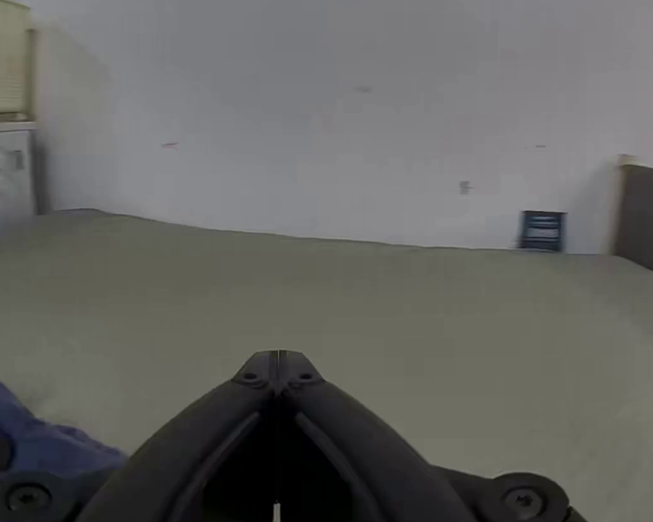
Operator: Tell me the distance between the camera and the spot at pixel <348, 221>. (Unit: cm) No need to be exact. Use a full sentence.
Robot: The spot at pixel <348, 221> is at a depth of 114 cm.
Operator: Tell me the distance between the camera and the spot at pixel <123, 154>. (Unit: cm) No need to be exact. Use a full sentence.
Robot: The spot at pixel <123, 154> is at a depth of 113 cm.
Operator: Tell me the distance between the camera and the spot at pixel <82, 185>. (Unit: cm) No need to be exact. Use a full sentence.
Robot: The spot at pixel <82, 185> is at a depth of 120 cm.
